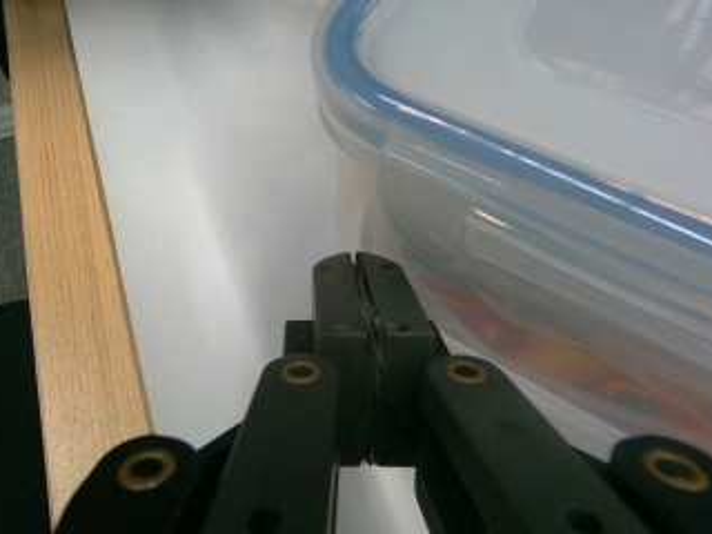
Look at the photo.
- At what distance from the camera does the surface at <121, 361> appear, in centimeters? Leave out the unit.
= 13.8
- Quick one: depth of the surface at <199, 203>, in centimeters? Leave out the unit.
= 17.4
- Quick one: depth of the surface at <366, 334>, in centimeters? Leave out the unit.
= 8.2
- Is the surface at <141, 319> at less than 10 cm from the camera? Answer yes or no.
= No
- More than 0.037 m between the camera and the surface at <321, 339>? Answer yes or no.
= Yes
